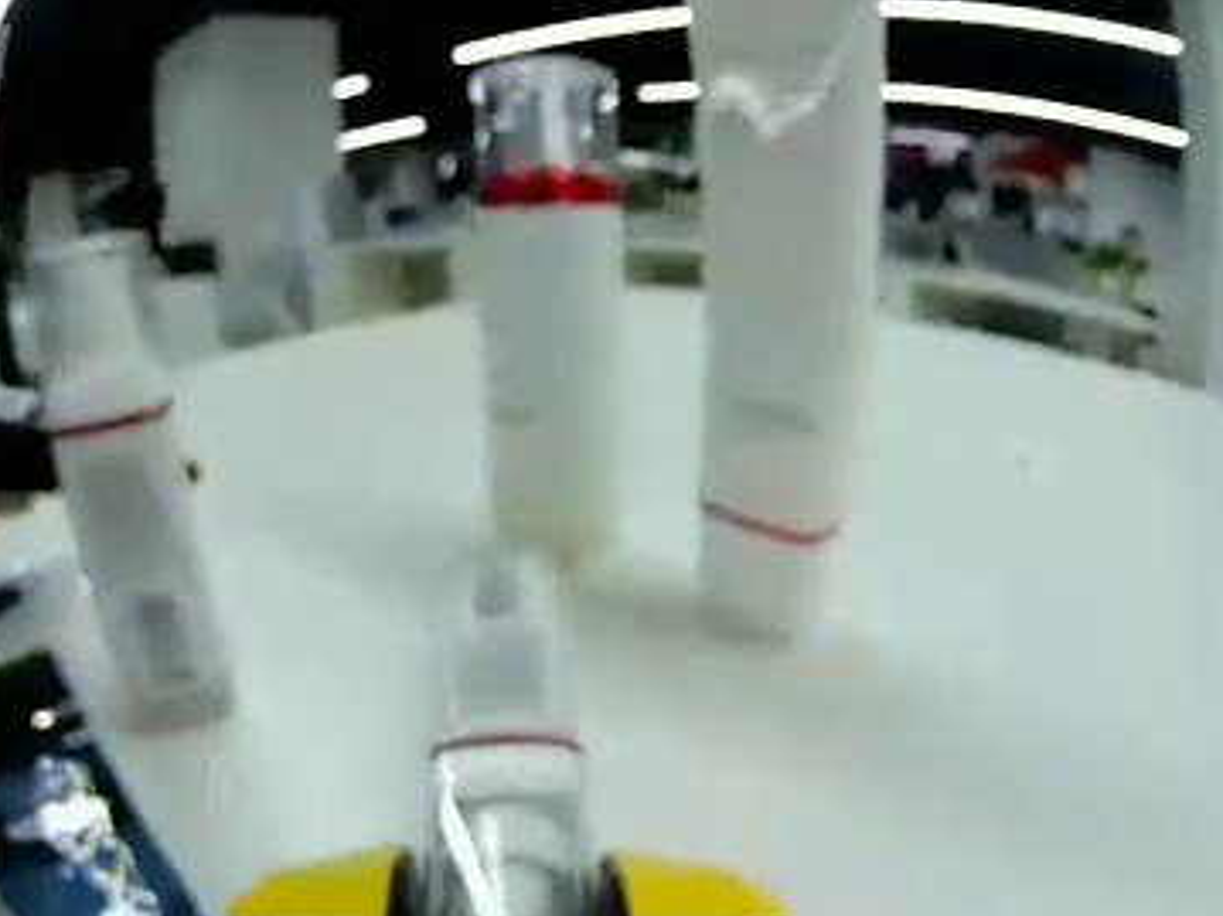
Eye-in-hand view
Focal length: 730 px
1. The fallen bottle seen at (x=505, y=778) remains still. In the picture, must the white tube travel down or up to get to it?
down
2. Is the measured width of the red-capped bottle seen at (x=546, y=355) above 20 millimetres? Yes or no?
yes
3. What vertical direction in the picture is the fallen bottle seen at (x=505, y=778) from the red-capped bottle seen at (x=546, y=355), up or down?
down
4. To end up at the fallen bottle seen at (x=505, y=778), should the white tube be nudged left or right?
left
